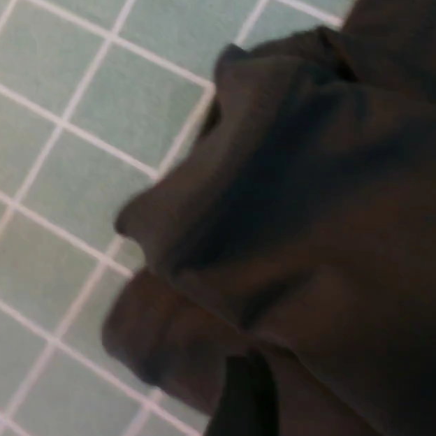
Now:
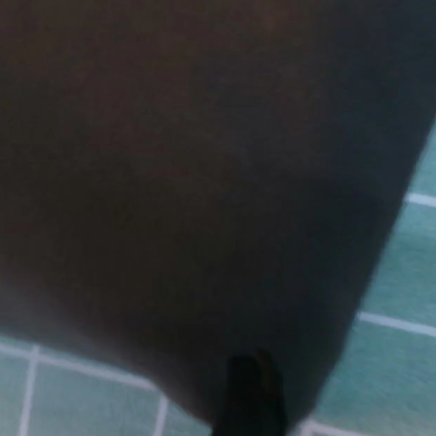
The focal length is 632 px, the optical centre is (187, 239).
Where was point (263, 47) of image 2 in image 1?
out of view
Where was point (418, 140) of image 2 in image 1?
out of view
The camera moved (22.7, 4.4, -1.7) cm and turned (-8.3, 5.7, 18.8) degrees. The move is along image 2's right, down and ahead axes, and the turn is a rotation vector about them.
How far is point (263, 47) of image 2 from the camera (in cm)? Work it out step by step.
In image 1: out of view, so can't triangulate
Depth by eye ~ 18.0 cm
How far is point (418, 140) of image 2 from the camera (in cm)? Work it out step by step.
In image 1: out of view, so can't triangulate
Depth by eye ~ 18.1 cm
